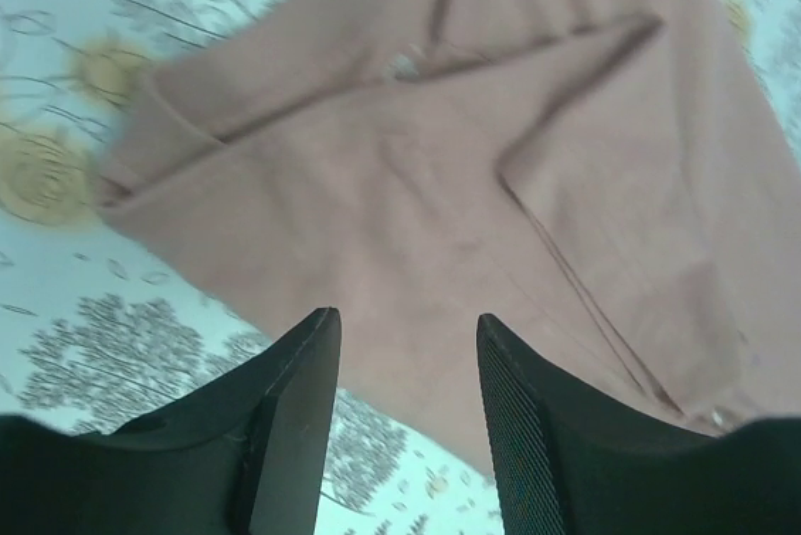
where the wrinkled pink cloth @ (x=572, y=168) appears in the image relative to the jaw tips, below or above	above
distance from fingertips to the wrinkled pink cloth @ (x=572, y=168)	11.8 cm
